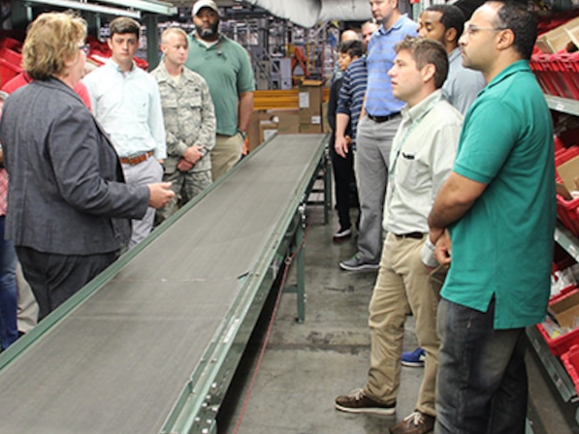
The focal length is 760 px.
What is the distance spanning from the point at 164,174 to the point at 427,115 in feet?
7.27

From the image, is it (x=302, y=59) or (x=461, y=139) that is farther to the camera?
(x=302, y=59)

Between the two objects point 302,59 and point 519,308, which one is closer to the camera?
point 519,308

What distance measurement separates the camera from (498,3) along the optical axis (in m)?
2.35

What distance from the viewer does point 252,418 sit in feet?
11.4

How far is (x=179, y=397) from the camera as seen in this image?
1.80m

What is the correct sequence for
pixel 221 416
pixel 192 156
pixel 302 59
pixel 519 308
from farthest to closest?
pixel 302 59 → pixel 192 156 → pixel 221 416 → pixel 519 308

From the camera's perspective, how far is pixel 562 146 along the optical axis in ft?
12.9

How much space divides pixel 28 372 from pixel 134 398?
1.15 ft

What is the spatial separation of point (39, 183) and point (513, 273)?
1.57m

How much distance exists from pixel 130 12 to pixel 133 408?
616cm

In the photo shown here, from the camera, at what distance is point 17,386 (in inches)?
76.3

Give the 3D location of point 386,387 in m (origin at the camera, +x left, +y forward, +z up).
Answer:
(-0.42, 3.39, -0.74)

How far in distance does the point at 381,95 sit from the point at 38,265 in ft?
9.16

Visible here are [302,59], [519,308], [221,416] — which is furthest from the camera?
[302,59]

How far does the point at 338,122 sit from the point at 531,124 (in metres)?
3.62

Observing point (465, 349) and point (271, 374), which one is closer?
point (465, 349)

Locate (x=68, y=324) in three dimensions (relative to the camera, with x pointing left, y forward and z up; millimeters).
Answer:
(673, 2314, -326)

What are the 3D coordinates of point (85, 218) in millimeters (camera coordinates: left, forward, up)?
(715, 2658, -5)

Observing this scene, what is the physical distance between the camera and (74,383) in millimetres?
1948

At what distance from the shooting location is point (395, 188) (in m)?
3.11

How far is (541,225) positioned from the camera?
7.58ft

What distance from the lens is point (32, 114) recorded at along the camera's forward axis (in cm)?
252
